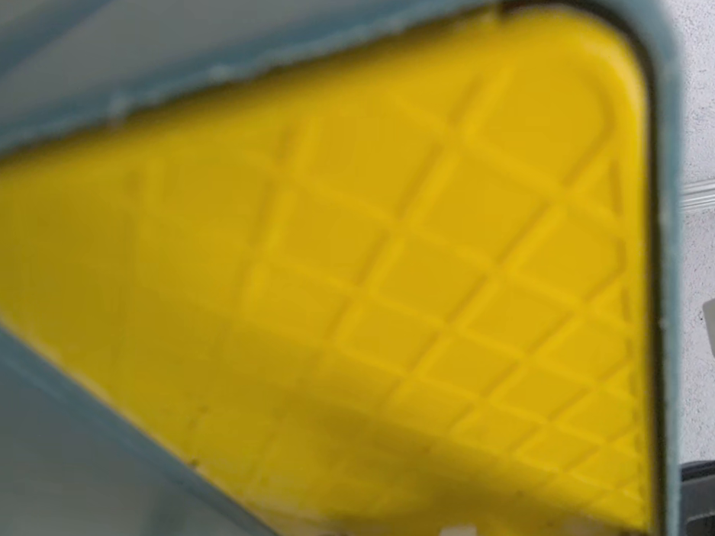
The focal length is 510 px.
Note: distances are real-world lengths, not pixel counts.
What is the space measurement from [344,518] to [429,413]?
34 mm

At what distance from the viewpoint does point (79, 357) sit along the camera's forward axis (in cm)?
7.1

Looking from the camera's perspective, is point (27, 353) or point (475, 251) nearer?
point (475, 251)

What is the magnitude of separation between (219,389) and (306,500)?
3.0 centimetres

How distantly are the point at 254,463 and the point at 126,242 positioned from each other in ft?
0.135

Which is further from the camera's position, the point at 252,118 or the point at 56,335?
the point at 56,335

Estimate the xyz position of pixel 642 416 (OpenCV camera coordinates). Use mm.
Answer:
(38, 19, 64)

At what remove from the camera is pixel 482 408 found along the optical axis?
2.65 inches

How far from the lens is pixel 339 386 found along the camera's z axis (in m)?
0.068

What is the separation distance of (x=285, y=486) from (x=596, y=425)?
1.96 inches

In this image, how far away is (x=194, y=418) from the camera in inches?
3.04

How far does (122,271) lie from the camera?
0.193 ft

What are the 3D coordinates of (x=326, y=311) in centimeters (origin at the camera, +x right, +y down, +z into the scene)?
(-0.3, 0.4, 5.9)

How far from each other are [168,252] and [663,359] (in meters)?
0.057

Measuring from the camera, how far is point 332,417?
7.3 centimetres

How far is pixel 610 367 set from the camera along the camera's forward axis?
5.8cm

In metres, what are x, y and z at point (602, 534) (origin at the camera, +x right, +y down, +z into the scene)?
(0.044, 0.045, 0.086)

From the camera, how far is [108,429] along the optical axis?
0.082 meters

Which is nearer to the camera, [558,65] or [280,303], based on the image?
[558,65]

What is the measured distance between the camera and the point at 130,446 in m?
0.084
